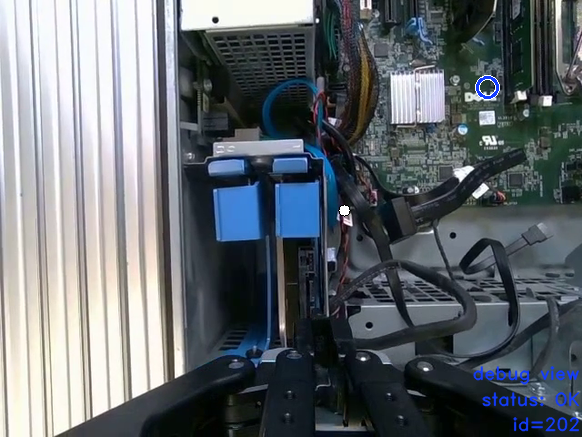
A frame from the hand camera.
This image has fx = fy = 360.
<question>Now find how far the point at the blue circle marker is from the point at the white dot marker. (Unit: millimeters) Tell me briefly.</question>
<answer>Best guess: 165 mm.</answer>
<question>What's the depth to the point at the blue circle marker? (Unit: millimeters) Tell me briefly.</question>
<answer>Its depth is about 297 mm.</answer>
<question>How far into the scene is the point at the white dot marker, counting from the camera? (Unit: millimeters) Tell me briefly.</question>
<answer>Around 264 mm.</answer>
